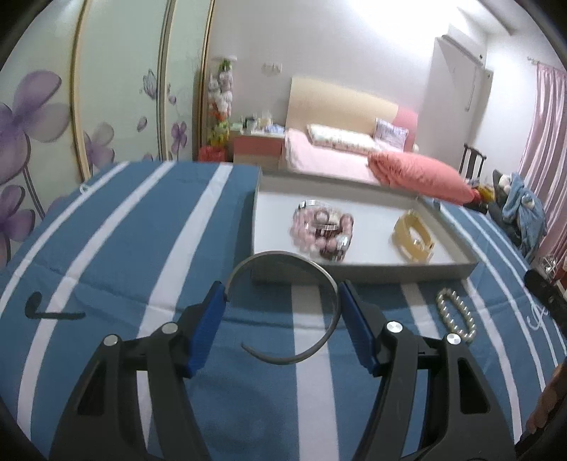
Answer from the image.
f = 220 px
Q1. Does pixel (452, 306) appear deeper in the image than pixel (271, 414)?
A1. Yes

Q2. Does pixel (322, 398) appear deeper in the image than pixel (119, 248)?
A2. No

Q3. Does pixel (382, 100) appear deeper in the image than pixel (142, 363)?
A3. Yes

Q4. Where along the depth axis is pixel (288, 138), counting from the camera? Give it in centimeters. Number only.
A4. 180.4

